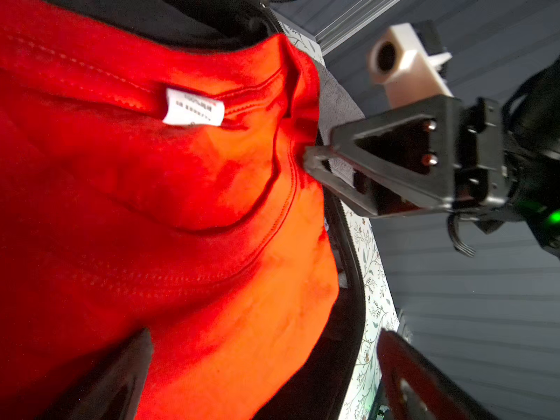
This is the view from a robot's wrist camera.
- jaw tip to the red garment @ (107, 222) distance (cm): 7.2
